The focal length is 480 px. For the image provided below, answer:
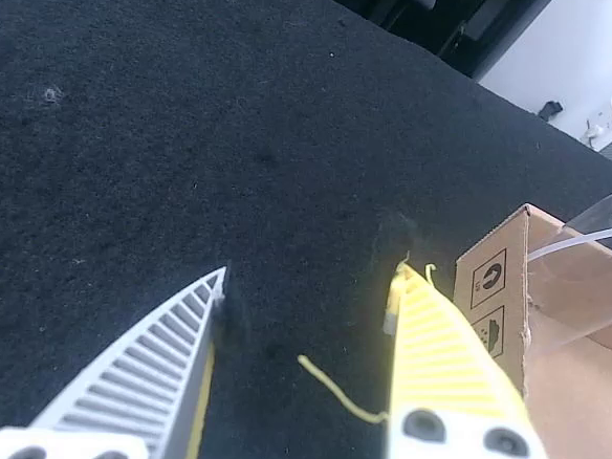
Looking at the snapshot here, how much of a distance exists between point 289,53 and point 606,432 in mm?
261

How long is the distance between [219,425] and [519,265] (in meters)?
0.13

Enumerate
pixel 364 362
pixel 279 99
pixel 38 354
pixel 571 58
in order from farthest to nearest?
pixel 571 58 → pixel 279 99 → pixel 364 362 → pixel 38 354

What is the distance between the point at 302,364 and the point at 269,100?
5.83 inches

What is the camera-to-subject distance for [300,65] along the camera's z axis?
0.29 meters

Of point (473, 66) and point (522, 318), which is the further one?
point (473, 66)

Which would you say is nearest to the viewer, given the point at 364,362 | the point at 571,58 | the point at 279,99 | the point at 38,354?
the point at 38,354

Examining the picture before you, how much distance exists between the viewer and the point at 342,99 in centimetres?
28.9

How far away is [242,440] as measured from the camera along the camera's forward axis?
0.550 feet

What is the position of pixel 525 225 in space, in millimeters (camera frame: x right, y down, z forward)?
(94, -2, 210)

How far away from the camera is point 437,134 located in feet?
1.00

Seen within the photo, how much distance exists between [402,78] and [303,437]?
0.24 meters

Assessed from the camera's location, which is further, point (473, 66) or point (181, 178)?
point (473, 66)

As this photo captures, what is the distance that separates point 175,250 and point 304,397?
7.7 centimetres

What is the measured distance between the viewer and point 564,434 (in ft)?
0.72

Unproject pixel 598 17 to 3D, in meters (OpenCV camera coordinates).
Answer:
(0.832, -0.604, 1.368)

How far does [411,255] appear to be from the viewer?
0.798 ft

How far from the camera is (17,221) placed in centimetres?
17.6

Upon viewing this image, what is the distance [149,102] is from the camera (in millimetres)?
232

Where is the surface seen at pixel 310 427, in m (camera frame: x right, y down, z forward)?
(0.002, 0.073, 0.179)

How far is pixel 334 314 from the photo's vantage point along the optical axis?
8.17 inches

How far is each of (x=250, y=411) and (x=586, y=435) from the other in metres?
0.16

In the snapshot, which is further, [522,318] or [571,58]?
[571,58]
